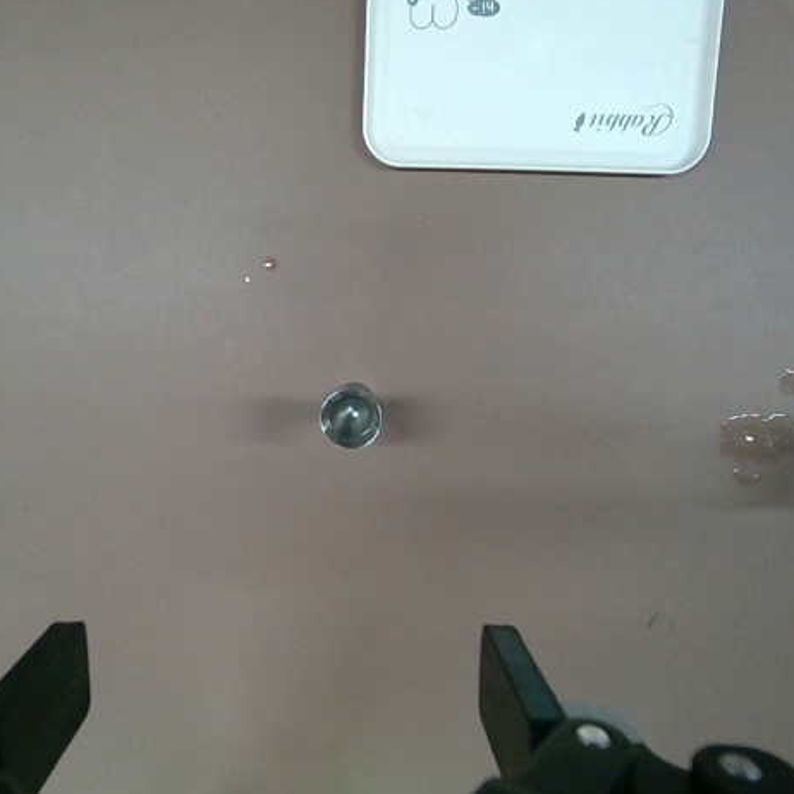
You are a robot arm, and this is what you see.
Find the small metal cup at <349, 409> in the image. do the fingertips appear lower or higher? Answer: In the image, the fingertips appear lower than the small metal cup at <349, 409>.
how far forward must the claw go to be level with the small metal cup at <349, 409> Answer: The small metal cup at <349, 409>: 0.359 m.
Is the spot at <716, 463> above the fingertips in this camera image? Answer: Yes.
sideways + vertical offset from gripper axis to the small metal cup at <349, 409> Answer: Move the gripper 0.027 m right and 0.033 m up.
